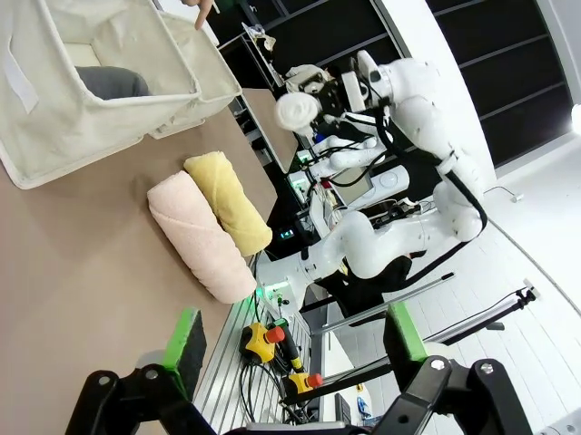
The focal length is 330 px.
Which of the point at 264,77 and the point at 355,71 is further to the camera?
the point at 264,77

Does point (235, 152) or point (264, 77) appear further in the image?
point (264, 77)

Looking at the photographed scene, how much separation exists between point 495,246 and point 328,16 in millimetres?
3694

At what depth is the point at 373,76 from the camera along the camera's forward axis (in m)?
0.598

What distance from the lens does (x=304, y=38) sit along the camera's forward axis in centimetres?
411.3

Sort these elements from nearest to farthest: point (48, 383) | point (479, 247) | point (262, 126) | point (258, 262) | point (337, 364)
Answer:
1. point (48, 383)
2. point (258, 262)
3. point (337, 364)
4. point (262, 126)
5. point (479, 247)

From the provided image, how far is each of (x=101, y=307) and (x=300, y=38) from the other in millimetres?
4676

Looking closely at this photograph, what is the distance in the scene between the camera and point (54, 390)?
0.670 feet

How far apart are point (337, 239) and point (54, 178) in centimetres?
81.9

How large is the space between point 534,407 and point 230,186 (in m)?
2.521

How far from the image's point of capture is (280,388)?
0.836m

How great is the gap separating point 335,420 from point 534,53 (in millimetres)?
5246

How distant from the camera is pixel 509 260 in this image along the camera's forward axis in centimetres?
295.4

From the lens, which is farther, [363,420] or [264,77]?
[264,77]

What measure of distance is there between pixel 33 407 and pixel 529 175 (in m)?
5.237

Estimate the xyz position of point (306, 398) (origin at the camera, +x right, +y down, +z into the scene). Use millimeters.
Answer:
(44, 430, 731)

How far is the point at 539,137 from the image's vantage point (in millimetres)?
3857

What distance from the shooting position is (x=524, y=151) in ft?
13.116

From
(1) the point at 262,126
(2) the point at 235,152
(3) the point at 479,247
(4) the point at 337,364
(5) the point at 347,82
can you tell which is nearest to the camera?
(5) the point at 347,82

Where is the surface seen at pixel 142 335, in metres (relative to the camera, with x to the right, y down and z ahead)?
(-0.167, 0.130, 0.339)

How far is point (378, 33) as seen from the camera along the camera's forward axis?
3.932 metres

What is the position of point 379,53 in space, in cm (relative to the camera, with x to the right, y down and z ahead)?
(126.6, -236.3, 404.1)

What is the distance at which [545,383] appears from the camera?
168.2 centimetres
